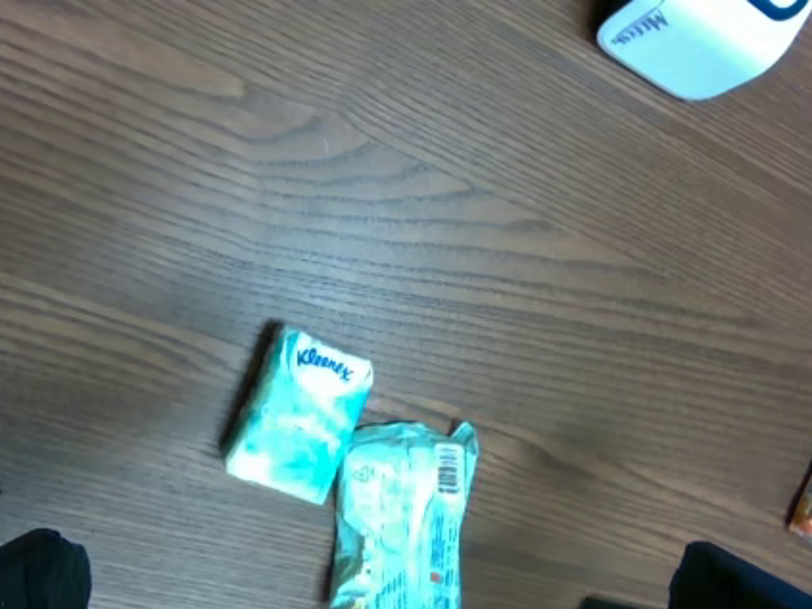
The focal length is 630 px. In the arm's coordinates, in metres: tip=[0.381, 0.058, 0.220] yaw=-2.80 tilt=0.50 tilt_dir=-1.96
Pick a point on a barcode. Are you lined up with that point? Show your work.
Barcode: pixel (450, 454)
Going straight down, the gripper lands at: (213, 371)
Offset right in the image ~ 0.119 m
Offset up in the image ~ -0.045 m
Image right, in the arm's axes = (cos(yaw), sin(yaw)) = (cos(-2.80), sin(-2.80)) = (-0.942, -0.335)
Image up, in the arm's axes = (-sin(yaw), cos(yaw)) = (0.335, -0.942)
Move = offset right * image right + offset up * image up = 0.119 * (-0.942, -0.335) + (-0.045) * (0.335, -0.942) = (-0.127, 0.003) m
New position = tip + move = (0.381, 0.058) + (-0.127, 0.003) = (0.254, 0.061) m
Distance to move = sqrt((-0.127)**2 + 0.003**2) = 0.127 m
Lined up (within 0.02 m)? 0.127 >= 0.02, so no
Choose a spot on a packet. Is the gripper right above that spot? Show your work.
Packet: pixel (406, 469)
Going straight down, the gripper lands at: (213, 371)
Offset right in the image ~ 0.093 m
Offset up in the image ~ -0.051 m
Image right, in the arm's axes = (cos(yaw), sin(yaw)) = (cos(-2.80), sin(-2.80)) = (-0.942, -0.335)
Image up, in the arm's axes = (-sin(yaw), cos(yaw)) = (0.335, -0.942)
Move = offset right * image right + offset up * image up = 0.093 * (-0.942, -0.335) + (-0.051) * (0.335, -0.942) = (-0.105, 0.017) m
New position = tip + move = (0.381, 0.058) + (-0.105, 0.017) = (0.276, 0.075) m
Distance to move = sqrt((-0.105)**2 + 0.017**2) = 0.106 m
Lined up (within 0.02 m)? 0.106 >= 0.02, so no
